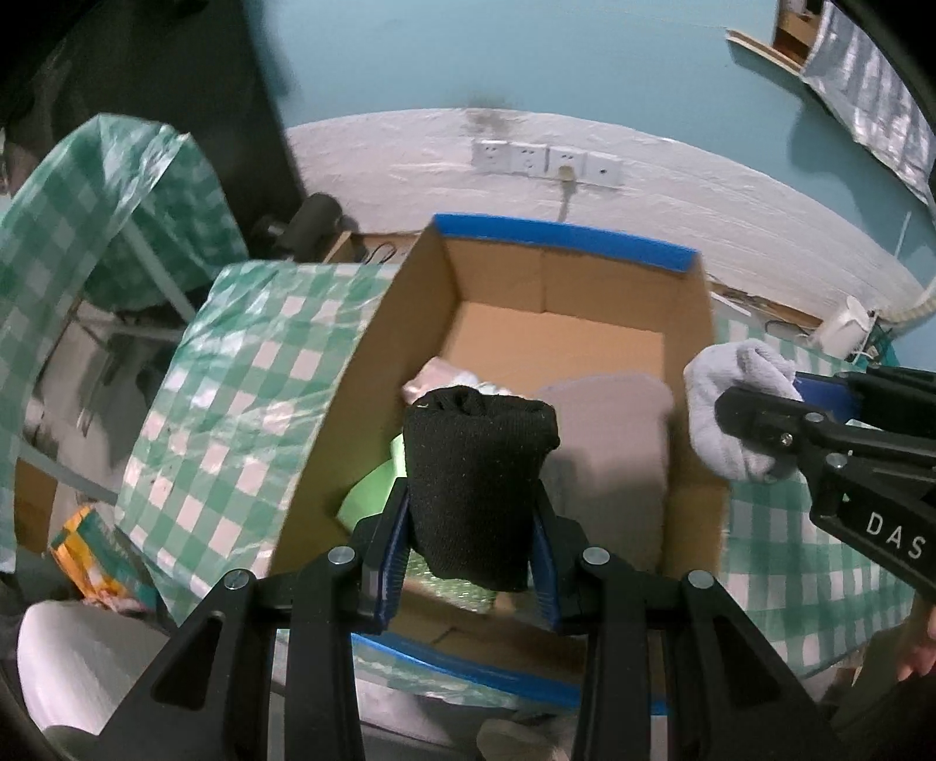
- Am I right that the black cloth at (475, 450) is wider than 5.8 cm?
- Nope
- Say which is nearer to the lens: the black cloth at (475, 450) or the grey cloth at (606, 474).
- The black cloth
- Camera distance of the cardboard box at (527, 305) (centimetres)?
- 34.4 cm
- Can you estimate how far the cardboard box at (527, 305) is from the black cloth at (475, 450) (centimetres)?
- 27.2 cm
